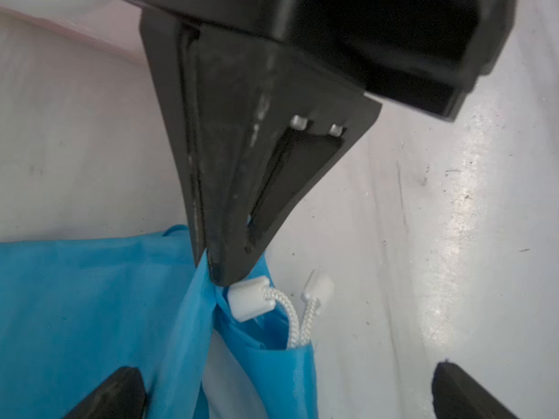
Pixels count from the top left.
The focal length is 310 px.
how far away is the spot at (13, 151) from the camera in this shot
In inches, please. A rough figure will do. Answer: 9
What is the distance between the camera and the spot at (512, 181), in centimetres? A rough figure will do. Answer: 20
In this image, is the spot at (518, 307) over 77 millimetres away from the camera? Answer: yes
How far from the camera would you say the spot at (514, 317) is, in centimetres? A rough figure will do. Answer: 19
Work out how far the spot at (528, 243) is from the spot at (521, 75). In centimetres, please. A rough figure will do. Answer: 10
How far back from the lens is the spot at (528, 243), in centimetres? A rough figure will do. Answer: 19
